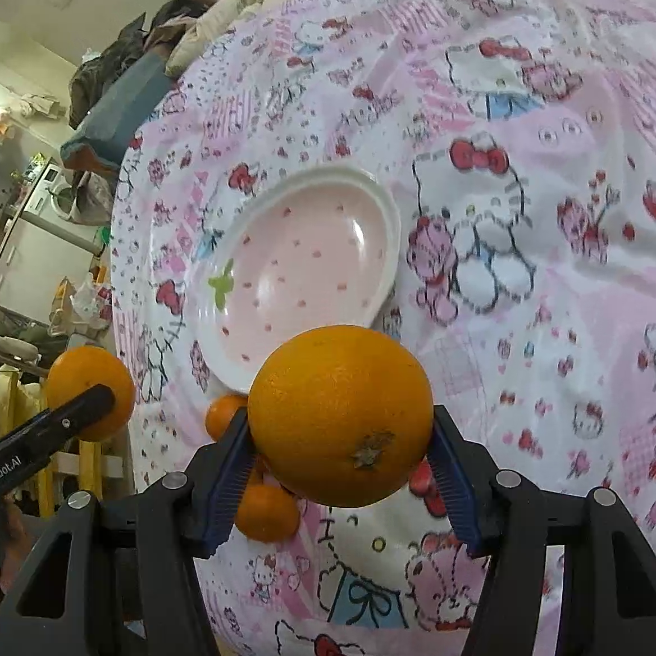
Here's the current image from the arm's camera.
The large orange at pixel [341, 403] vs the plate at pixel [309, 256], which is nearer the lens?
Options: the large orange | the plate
the large orange
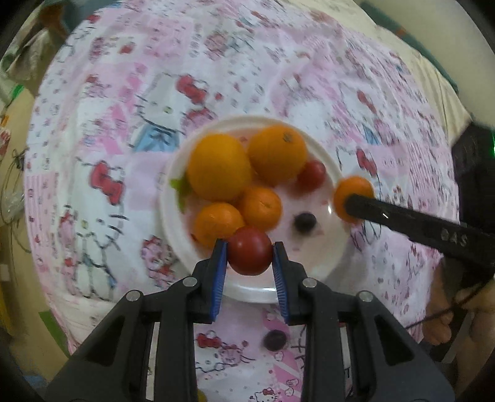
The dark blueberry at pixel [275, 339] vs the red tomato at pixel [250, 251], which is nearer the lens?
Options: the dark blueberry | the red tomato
the red tomato
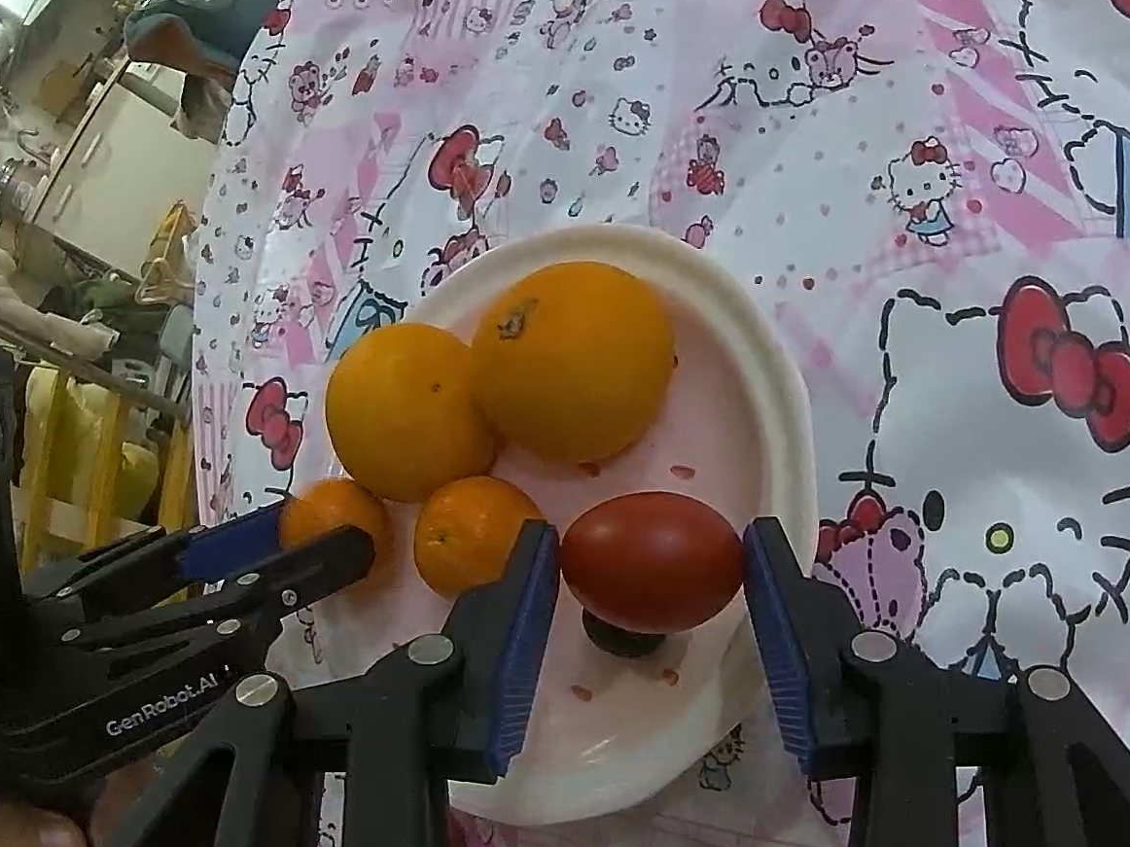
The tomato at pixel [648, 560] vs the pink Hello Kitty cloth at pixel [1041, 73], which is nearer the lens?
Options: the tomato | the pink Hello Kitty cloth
the tomato
